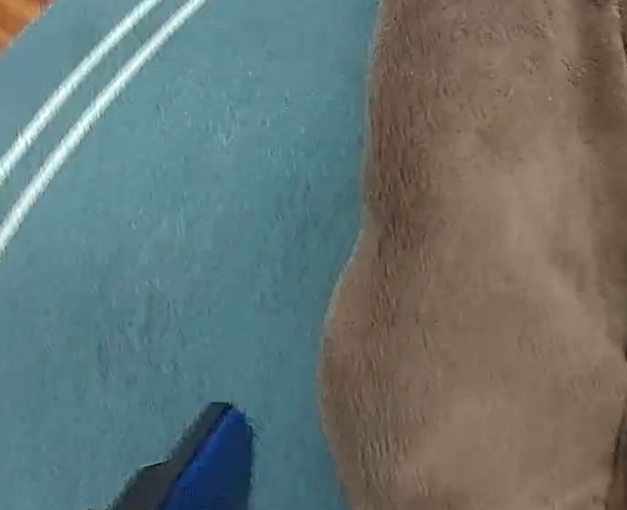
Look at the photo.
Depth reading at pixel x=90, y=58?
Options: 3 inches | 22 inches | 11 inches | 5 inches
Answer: 5 inches
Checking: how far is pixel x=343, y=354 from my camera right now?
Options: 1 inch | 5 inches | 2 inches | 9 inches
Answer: 5 inches
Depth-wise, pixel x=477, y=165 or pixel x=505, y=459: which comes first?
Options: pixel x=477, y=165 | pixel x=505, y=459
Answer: pixel x=505, y=459
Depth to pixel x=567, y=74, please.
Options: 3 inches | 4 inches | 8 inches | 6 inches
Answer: 6 inches
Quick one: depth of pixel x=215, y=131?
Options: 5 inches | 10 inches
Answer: 5 inches
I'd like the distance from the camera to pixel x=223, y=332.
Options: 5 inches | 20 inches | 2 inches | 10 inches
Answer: 5 inches
